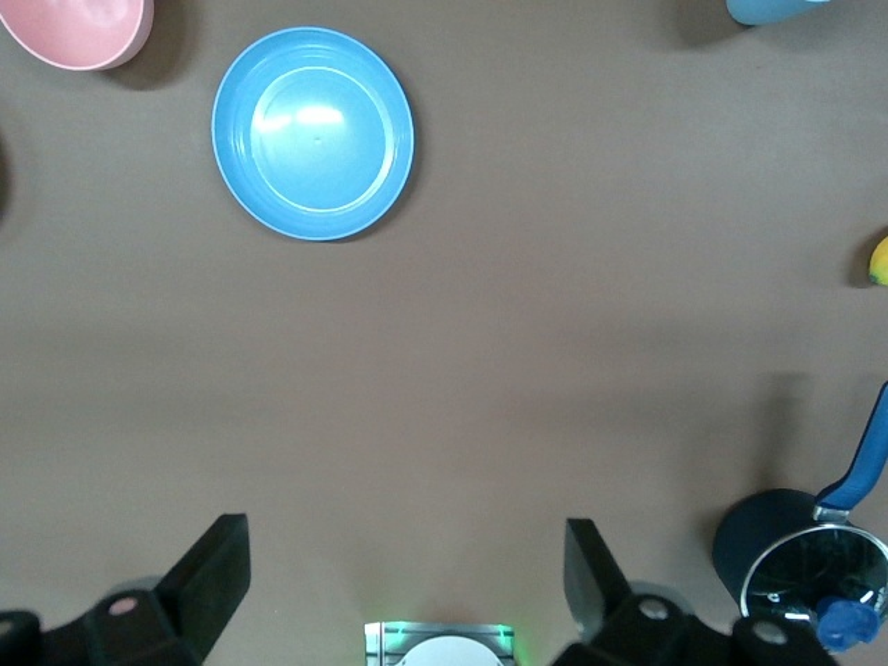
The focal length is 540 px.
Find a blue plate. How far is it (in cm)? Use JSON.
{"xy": [312, 124], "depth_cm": 54.0}
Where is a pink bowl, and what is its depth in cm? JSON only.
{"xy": [81, 35], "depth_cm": 51.8}
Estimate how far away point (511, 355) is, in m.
0.606
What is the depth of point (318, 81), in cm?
53.0
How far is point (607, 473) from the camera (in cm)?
64.3
